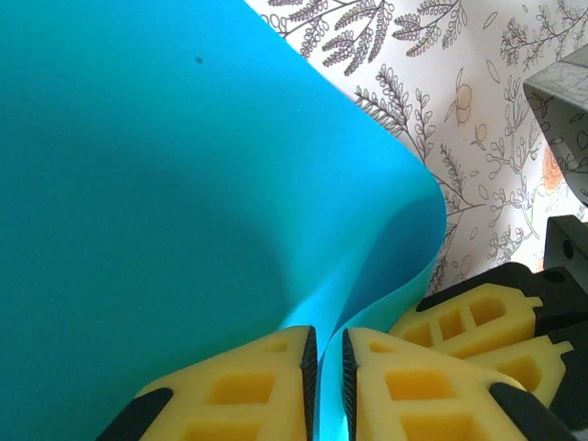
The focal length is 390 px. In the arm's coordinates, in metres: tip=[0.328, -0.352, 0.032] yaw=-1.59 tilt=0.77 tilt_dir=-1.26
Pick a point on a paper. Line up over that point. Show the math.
Paper: at (151, 160)
Where the gripper would land: (297, 323)
Offset right in the picture ≈ -0.033 m
Offset up in the picture ≈ 0.045 m
Picture right, in the arm's axes = (cos(yaw), sin(yaw)) = (cos(-1.59), sin(-1.59)) = (-0.019, -1.000)
Picture up, in the arm's axes = (-sin(yaw), cos(yaw)) = (1.000, -0.019)
Move = offset right · picture right + offset up · picture up = -0.033 · (-0.019, -1.000) + 0.045 · (1.000, -0.019) = (0.046, 0.032) m
Goal = tip + move = (0.328, -0.352) + (0.046, 0.032) = (0.374, -0.320) m
Length of the move = √(0.046² + 0.032²) = 0.056 m
Lined up before the move (within 0.02 m)? 0.056 ≥ 0.02, so no
